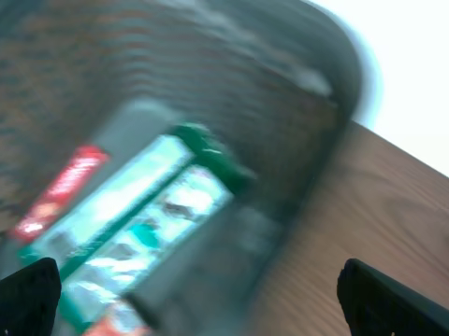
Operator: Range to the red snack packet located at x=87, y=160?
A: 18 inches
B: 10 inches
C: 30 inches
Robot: A
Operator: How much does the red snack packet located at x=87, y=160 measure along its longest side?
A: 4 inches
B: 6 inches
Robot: B
